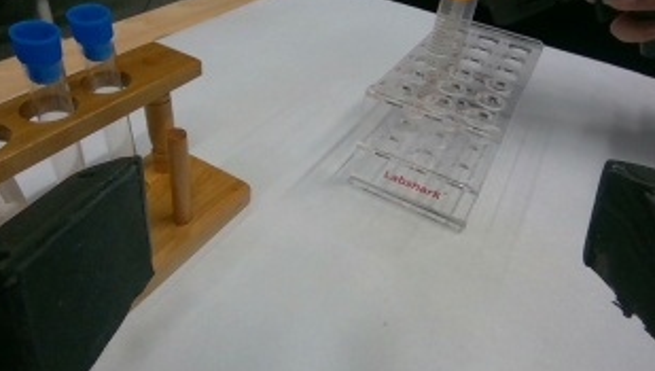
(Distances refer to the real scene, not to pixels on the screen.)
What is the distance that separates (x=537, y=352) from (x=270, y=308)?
0.132m

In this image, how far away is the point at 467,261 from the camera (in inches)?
10.56

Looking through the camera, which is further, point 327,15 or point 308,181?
point 327,15

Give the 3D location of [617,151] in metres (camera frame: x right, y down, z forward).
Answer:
(0.238, -0.028, 0.376)

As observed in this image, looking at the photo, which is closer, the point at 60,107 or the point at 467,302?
the point at 60,107

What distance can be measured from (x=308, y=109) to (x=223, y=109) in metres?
0.068

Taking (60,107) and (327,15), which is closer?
(60,107)

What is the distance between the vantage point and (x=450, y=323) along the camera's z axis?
0.236m

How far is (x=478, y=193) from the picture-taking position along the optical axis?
31.0 centimetres

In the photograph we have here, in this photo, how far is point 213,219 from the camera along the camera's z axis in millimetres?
254

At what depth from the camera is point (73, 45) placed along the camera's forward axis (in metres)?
0.450

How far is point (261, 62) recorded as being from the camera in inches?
16.76

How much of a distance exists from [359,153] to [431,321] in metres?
0.137

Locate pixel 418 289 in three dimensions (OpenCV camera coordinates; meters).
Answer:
(0.049, 0.055, 0.250)

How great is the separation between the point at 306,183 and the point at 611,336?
189 millimetres

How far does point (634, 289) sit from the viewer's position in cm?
7.7

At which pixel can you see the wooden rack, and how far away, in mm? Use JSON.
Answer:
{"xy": [34, 136], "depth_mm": 177}

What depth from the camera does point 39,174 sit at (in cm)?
28.3
